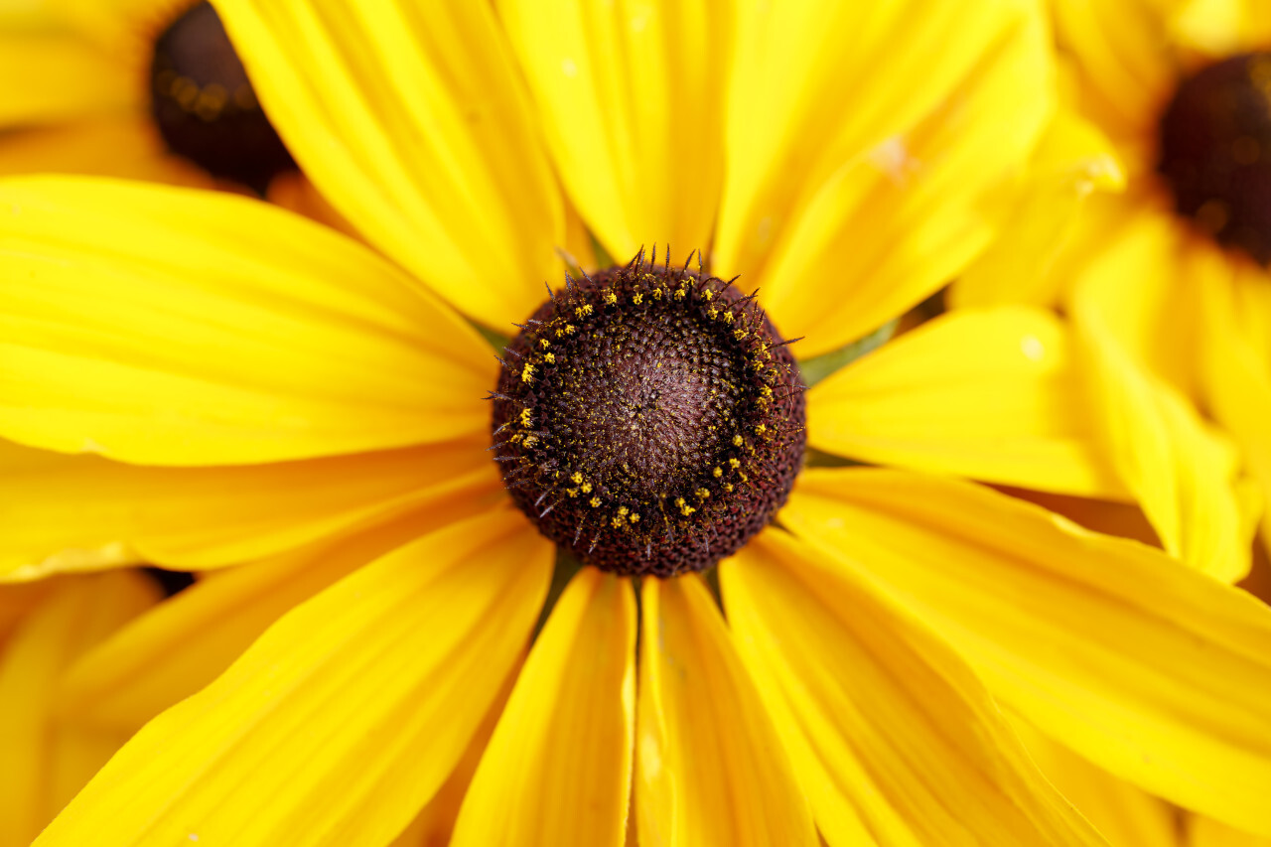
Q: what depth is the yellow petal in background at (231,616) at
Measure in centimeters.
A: approximately 8.9cm
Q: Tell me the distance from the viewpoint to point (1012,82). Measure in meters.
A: approximately 0.092m
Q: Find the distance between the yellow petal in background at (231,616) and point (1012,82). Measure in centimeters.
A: approximately 5.3cm
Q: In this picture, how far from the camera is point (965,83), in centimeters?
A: approximately 9.2cm
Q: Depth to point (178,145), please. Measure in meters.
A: approximately 0.115m
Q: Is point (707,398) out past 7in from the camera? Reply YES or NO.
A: NO
